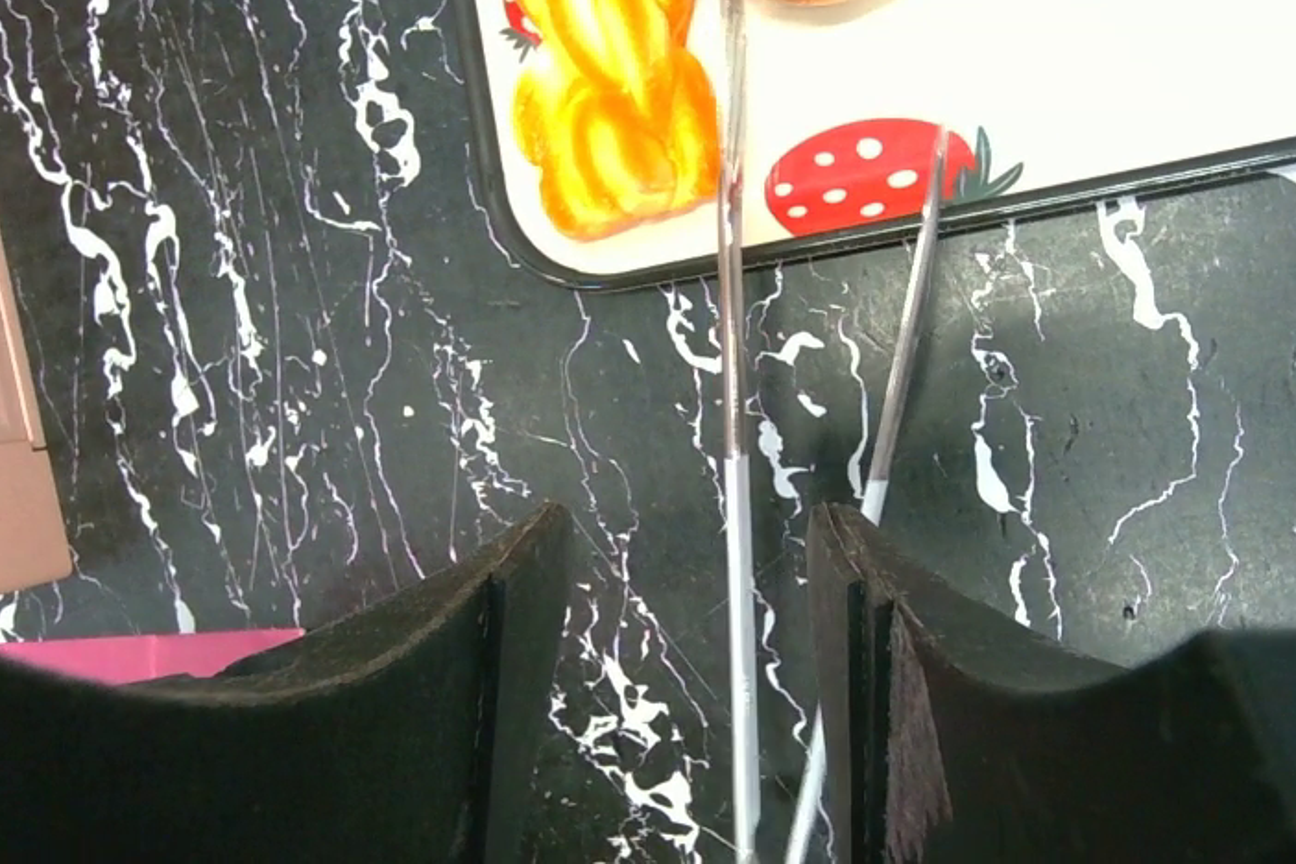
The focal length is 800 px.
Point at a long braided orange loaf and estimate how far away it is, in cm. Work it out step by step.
Position in the image: (613, 98)
Opposite edges: (514, 108), (715, 108)
Apparent span = 715 - 514 = 201 px
Actual span ≈ 7.0 cm
Depth = focal length · actual span / apparent span = 800 · 7.0 / 201 = 27.9 cm
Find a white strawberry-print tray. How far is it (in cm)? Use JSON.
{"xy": [1097, 80], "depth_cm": 23.5}
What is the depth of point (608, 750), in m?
0.316
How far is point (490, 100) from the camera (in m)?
0.295
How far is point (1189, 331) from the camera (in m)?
0.241
